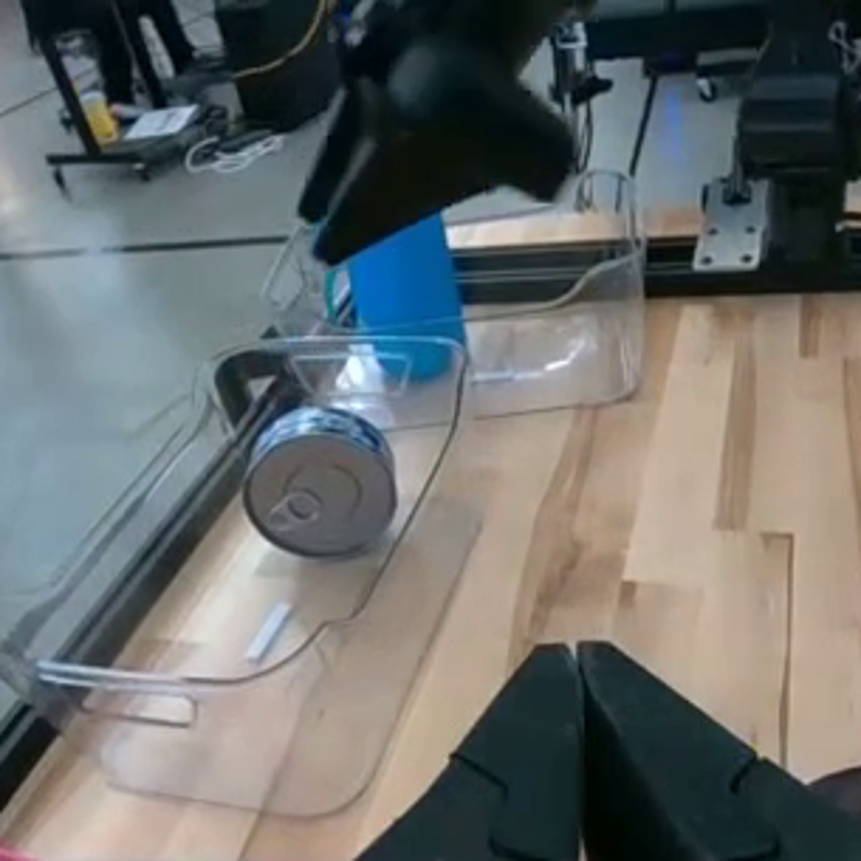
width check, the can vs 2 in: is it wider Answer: Yes.
